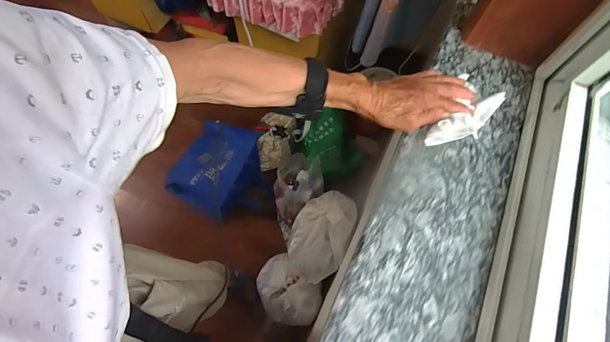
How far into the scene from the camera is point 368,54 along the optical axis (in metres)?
0.841

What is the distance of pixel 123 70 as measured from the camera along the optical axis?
9.01 inches

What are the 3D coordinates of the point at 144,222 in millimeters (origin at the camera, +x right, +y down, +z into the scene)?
(-668, 215, 1297)

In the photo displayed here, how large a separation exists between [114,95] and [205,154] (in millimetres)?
1081

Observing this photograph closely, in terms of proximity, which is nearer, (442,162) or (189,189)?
(442,162)

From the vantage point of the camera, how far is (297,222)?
107.6 cm

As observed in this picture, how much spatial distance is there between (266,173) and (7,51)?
1203 mm

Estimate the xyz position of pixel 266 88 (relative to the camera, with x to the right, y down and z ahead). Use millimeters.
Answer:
(-43, -92, 344)

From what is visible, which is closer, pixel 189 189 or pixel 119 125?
pixel 119 125

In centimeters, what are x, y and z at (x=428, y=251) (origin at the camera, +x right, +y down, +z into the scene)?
(13.7, 9.0, 34.8)

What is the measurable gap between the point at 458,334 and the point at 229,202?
1039mm

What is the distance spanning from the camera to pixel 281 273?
1.057 metres

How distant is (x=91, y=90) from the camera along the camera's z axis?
210mm

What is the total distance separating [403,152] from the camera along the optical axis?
0.402 meters

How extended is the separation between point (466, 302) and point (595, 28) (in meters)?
0.344

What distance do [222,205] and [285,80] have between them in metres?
0.991

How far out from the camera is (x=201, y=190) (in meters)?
1.235

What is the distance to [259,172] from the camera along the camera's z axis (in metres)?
1.365

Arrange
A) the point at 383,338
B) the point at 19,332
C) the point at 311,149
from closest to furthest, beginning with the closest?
1. the point at 19,332
2. the point at 383,338
3. the point at 311,149

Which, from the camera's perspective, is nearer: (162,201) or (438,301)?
(438,301)

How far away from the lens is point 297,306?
3.241 feet

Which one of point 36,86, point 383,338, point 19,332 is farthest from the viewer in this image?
point 383,338

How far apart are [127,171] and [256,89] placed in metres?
0.154
